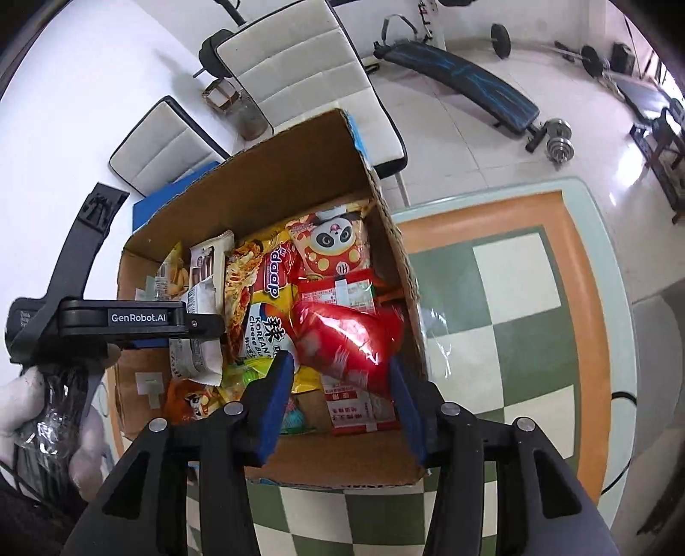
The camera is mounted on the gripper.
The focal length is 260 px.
Do you think point <424, 90> or the weight bench at <461, 78> is closer to the camera? Reply in plain English.
Pretty sure it's the weight bench at <461, 78>.
Kindly provide the distance between point <162, 464> and the weight bench at <461, 78>. Report lengths in centimeters. Reply in plain English.
roughly 174.5 cm
Point <162, 464> or point <257, 359>, which one's closer? Reply in plain English.
That would be point <162, 464>.
point <228, 189> further than 40 cm from cam
No
distance camera point <502, 181>
Report lengths in centimeters. Reply in plain English.
101.0 cm or so.
